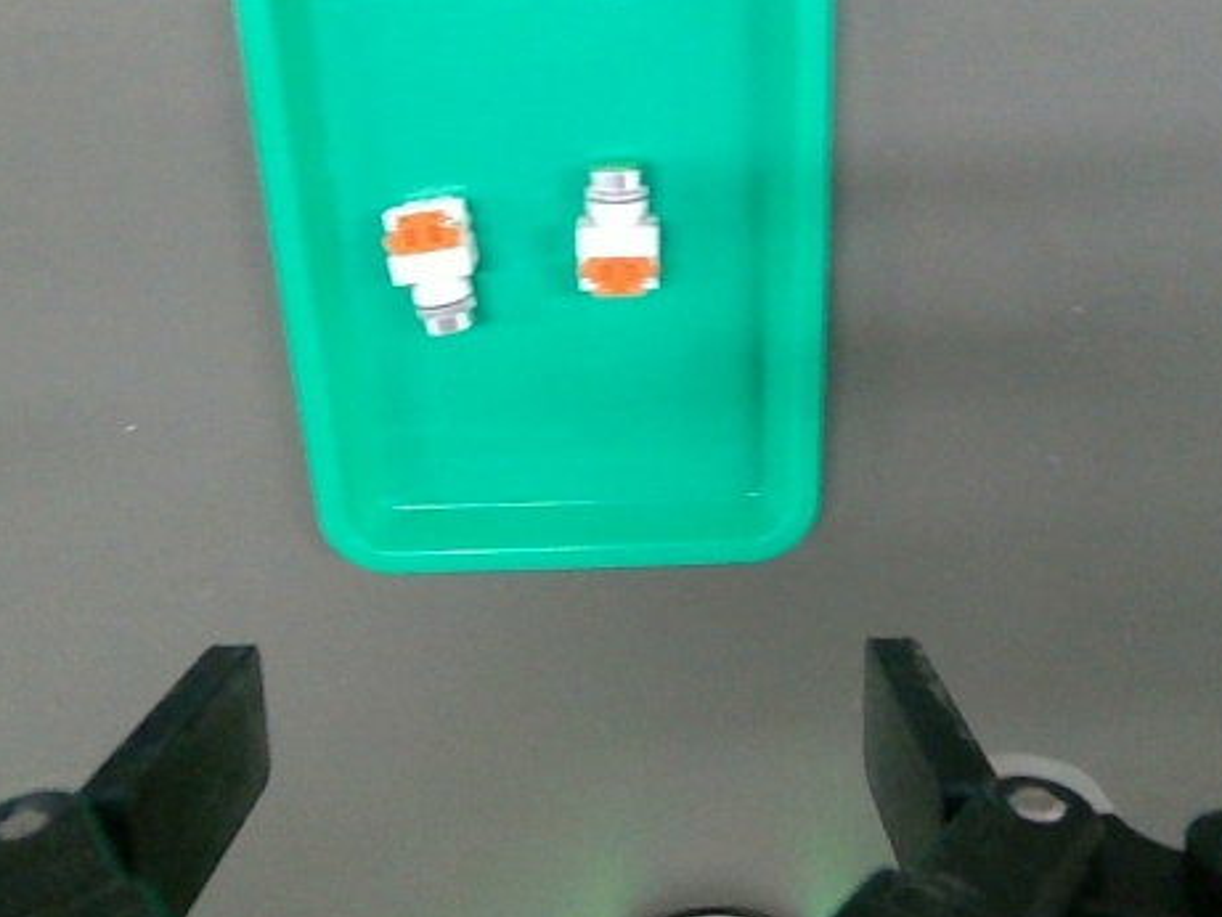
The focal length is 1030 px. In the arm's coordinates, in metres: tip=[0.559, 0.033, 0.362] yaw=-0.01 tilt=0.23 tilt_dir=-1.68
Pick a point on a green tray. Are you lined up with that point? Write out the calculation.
Green tray: at (547, 443)
Going straight down, the gripper lands at: (626, 230)
Error right in the picture: about -0.047 m
Error up in the picture: about -0.125 m
Picture right, in the arm's axes = (cos(yaw), sin(yaw)) = (cos(-0.01), sin(-0.01)) = (1.000, -0.010)
Picture up, in the arm's axes = (-sin(yaw), cos(yaw)) = (0.010, 1.000)
Move = error right * picture right + error up * picture up = -0.047 * (1.000, -0.010) + (-0.125) * (0.010, 1.000) = (-0.048, -0.125) m
Goal = tip + move = (0.559, 0.033) + (-0.048, -0.125) = (0.511, -0.092) m
Length of the move = sqrt((-0.048)^2 + (-0.125)^2) = 0.134 m
Lined up (within 0.02 m)? 0.134 >= 0.02, so no
